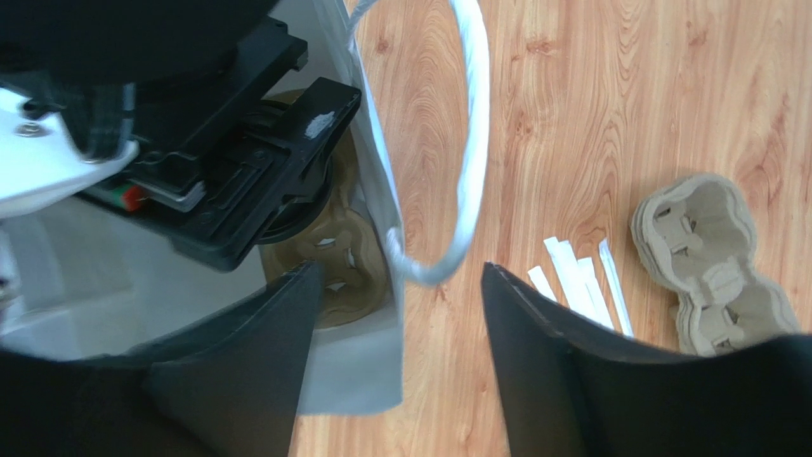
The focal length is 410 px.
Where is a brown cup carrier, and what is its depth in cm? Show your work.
Position in the image: (692, 221)
Edges: (667, 287), (755, 248)
Size in the image = √((755 − 667)² + (287 − 248)²) = 96 px
Physical size ≈ 9.4 cm
Distance from the camera = focal length × physical size / size in the image = 410 × 9.4 / 96 = 40.1 cm
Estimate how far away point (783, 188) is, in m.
0.458
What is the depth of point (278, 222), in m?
0.239
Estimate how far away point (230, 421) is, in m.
0.076
